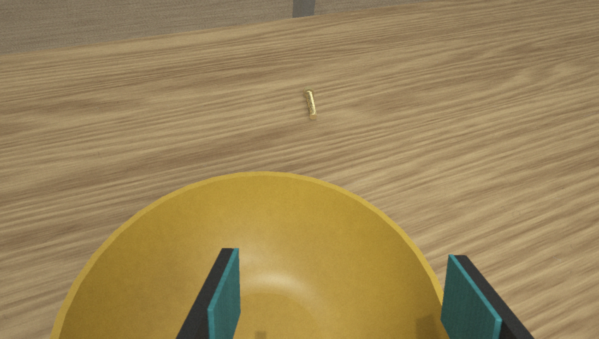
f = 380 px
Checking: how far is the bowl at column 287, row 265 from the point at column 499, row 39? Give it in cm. Approximately 37.5 cm.
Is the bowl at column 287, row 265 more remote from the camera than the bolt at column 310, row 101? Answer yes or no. no
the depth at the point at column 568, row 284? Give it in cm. Maybe 21.1 cm.
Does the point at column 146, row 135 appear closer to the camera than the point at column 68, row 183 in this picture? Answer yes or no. no
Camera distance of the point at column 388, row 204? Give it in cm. It's about 24.5 cm away.
